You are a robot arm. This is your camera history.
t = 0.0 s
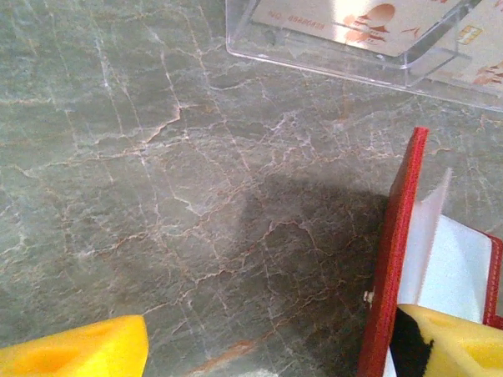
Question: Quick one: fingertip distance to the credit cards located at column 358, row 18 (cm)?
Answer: ~13.0cm

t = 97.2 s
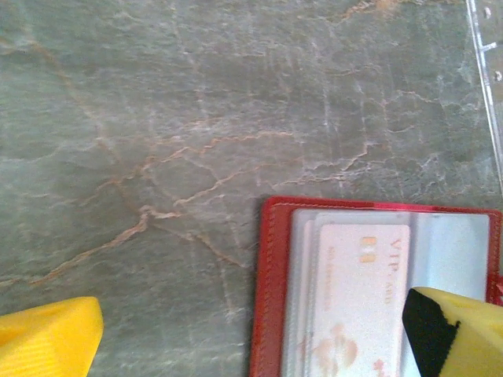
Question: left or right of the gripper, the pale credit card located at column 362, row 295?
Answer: Right

